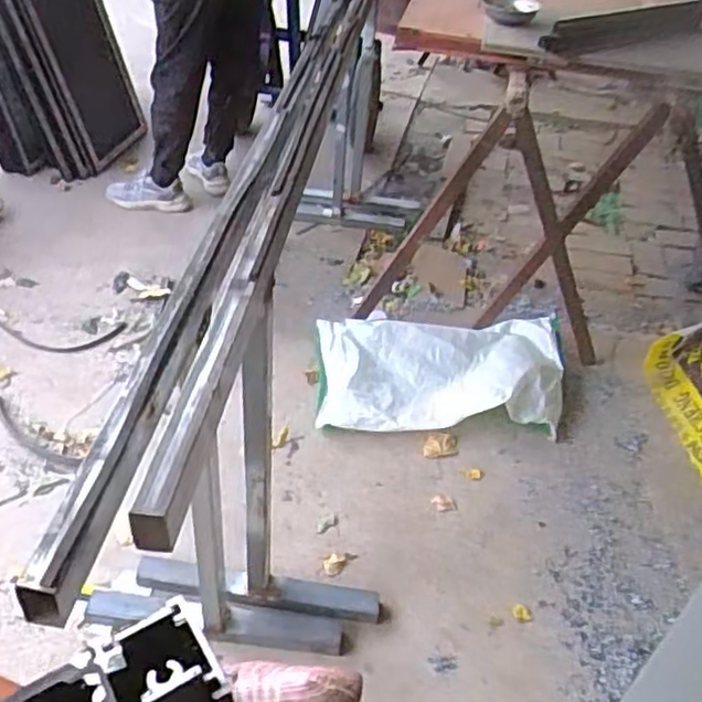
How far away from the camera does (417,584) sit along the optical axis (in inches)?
60.53

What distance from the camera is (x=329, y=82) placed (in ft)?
4.72

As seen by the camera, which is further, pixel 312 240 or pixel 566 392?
pixel 312 240

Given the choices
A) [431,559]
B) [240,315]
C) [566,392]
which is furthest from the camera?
[566,392]

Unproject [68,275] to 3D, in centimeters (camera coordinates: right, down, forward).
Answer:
(-90.1, -24.2, 230.4)

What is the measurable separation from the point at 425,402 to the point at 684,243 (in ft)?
4.71

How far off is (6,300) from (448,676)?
168.4 centimetres

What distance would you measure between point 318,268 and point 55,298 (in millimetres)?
830

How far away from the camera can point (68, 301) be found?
2182 mm

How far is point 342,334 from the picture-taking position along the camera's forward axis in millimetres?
2023

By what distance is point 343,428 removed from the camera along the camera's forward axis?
183.7 cm

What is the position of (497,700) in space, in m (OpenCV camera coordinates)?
(0.275, 0.656, 1.356)

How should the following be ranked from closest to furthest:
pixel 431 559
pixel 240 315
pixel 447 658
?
1. pixel 240 315
2. pixel 447 658
3. pixel 431 559

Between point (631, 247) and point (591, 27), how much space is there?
1.19 metres

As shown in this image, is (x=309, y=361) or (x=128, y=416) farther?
(x=309, y=361)

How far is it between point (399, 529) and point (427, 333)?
25.05 inches

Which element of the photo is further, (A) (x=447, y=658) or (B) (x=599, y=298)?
(B) (x=599, y=298)

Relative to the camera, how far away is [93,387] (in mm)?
1931

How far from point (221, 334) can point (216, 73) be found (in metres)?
1.97

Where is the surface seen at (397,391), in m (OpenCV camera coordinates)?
(0.129, 0.110, 1.974)

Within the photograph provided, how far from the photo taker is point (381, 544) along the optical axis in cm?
161.8

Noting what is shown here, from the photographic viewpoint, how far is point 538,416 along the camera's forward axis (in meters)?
1.88

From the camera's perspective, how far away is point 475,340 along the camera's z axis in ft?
6.89
